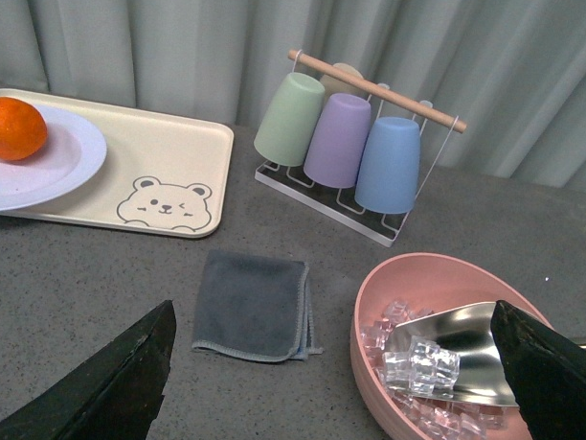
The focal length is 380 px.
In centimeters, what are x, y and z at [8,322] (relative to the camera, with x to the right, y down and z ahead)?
(-26.3, 9.5, 34.9)

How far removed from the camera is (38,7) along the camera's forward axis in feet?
1.92

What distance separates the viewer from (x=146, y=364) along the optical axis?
3.28 inches

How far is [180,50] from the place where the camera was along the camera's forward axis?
608 mm

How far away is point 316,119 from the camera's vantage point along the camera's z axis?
49.8 cm

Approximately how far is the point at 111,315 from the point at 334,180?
0.31m

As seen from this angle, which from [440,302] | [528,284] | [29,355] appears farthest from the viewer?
[528,284]

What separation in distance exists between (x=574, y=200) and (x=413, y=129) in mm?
534

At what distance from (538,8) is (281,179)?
1.554 feet

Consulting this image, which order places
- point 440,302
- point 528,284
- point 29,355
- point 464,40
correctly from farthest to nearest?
1. point 464,40
2. point 528,284
3. point 440,302
4. point 29,355

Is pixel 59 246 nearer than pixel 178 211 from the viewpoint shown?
Yes

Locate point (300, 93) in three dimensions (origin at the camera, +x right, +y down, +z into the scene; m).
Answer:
(0.009, -0.159, 0.479)

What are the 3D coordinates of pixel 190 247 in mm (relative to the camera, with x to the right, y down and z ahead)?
(-125, 34, 463)

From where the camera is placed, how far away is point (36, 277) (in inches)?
15.35

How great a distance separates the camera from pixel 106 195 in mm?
499

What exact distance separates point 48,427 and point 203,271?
38.6 cm

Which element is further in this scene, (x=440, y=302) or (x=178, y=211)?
(x=178, y=211)

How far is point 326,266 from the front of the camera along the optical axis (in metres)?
0.49

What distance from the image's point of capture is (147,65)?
0.63 metres

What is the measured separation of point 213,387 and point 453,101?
636 mm

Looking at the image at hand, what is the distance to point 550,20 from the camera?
0.61 metres

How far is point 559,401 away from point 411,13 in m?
0.67

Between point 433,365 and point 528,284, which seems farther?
point 528,284
